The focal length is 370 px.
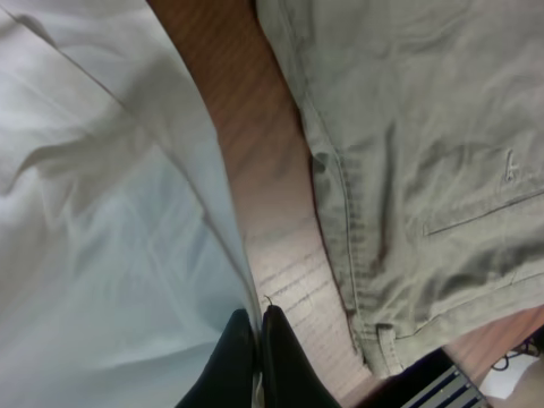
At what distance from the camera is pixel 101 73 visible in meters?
0.196

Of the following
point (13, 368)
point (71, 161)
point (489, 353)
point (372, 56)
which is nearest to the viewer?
point (372, 56)

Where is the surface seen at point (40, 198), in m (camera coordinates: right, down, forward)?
(-0.134, -0.003, 0.206)

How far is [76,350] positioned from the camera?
22.7 cm

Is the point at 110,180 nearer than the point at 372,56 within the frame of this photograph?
No

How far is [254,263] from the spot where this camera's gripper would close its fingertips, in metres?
0.159

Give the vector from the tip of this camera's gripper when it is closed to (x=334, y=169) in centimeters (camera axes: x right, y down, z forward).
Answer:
(4.1, -5.5, 12.5)

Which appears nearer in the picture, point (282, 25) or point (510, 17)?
point (282, 25)

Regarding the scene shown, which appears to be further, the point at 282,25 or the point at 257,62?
the point at 257,62

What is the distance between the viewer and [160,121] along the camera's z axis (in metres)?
0.206

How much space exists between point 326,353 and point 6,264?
23.2cm

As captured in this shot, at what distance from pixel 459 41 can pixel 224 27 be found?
0.445 feet

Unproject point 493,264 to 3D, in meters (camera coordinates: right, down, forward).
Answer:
(0.163, 0.045, 0.277)

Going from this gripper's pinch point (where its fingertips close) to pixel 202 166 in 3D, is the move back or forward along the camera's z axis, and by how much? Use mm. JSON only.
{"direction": "forward", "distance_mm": 113}

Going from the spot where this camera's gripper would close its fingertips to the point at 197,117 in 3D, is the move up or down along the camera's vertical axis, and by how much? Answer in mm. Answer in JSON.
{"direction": "up", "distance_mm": 84}

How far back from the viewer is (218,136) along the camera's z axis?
221 mm

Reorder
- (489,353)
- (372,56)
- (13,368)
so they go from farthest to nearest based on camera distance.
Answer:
1. (489,353)
2. (13,368)
3. (372,56)

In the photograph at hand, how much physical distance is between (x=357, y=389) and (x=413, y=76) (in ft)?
0.813

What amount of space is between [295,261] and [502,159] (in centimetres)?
15.5

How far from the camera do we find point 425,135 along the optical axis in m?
0.228

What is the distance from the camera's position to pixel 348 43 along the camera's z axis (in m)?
0.179

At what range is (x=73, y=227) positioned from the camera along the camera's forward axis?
0.692 feet

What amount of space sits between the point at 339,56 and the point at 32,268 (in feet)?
0.695

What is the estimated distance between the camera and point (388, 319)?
25.7cm

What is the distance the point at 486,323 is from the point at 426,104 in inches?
7.39

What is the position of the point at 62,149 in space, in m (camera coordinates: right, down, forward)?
(-0.119, -0.031, 0.203)

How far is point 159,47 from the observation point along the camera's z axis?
0.197 meters
